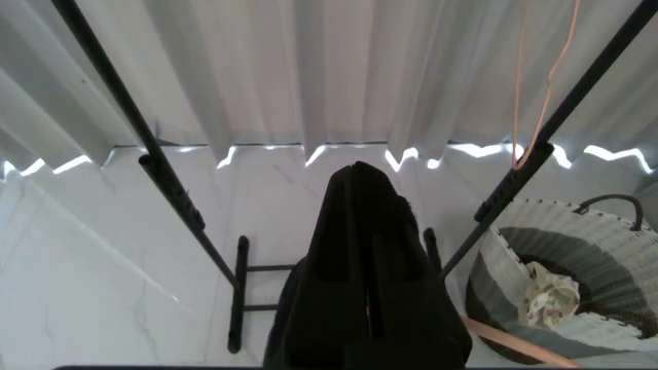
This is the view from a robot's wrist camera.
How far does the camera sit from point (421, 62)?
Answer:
44.2 inches.
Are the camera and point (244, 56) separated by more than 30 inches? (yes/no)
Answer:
Yes.
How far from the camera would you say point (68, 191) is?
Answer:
54.0 inches.
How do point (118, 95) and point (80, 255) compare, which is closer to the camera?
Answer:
Point (118, 95).
